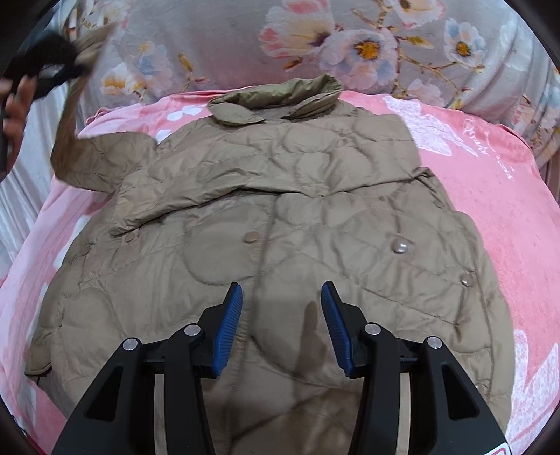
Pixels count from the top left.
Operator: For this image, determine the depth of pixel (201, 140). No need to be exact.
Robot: About 32 cm.
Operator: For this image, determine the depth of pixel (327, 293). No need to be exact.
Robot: About 10 cm.
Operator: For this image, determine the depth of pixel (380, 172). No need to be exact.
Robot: About 22 cm.
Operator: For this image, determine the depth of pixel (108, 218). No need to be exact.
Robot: About 22 cm.
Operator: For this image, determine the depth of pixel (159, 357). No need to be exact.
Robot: About 6 cm.
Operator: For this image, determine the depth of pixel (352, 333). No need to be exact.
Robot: About 7 cm.
